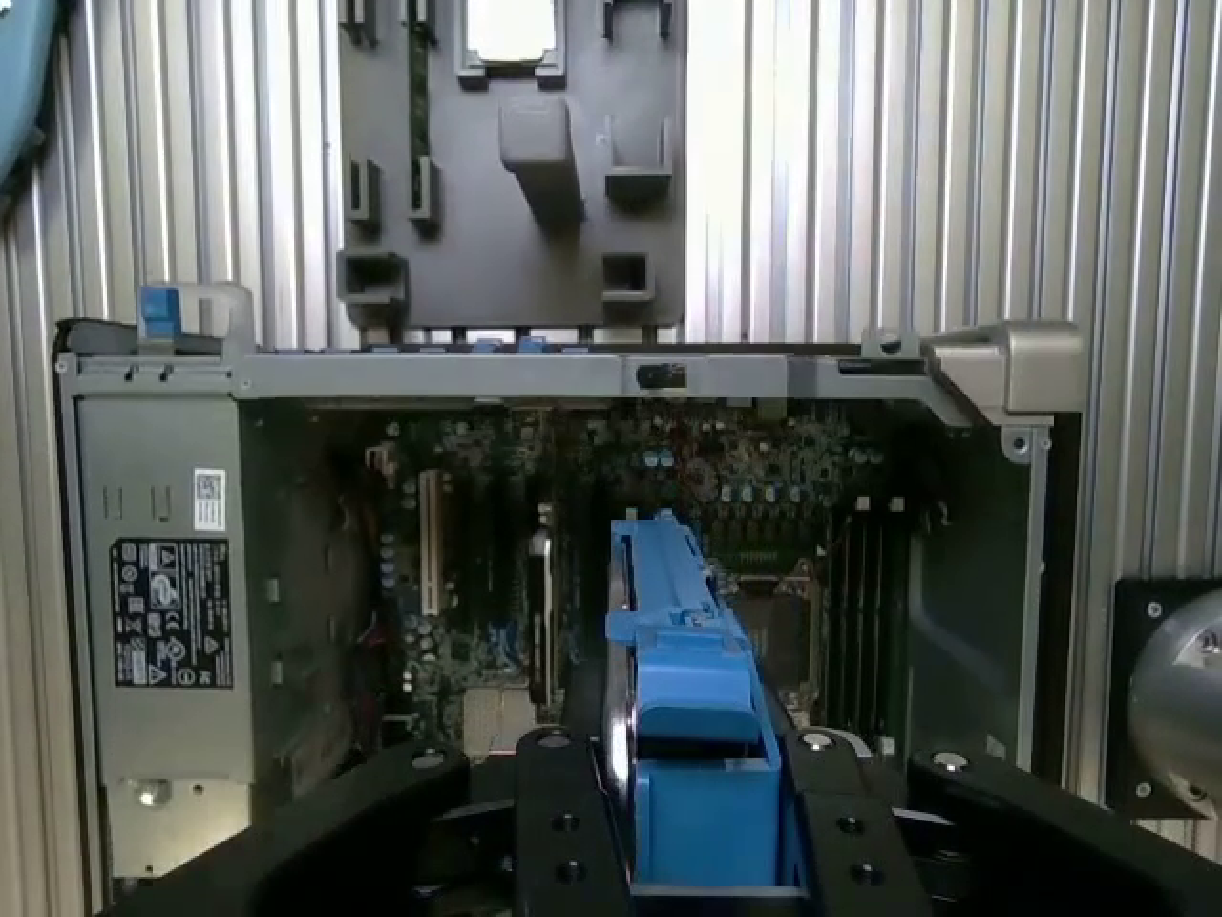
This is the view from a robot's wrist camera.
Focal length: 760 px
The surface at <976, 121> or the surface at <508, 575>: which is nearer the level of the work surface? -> surface at <976, 121>
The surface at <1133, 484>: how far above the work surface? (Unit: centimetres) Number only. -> 0.0
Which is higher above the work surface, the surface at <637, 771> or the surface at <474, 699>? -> surface at <637, 771>
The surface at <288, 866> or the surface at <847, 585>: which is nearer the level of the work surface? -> surface at <847, 585>
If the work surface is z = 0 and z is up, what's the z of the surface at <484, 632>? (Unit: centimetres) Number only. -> 2.3
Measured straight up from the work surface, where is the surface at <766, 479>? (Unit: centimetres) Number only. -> 2.5
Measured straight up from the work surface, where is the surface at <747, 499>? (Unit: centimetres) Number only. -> 3.3
